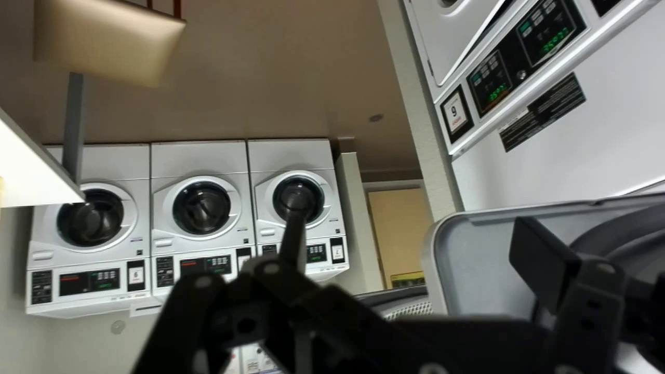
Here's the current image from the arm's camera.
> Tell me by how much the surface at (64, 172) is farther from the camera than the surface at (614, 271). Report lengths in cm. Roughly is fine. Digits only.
137
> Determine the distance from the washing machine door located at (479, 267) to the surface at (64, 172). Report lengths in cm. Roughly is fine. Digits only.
172
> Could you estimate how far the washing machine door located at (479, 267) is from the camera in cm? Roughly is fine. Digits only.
19
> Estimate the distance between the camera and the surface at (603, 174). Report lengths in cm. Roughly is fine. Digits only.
71
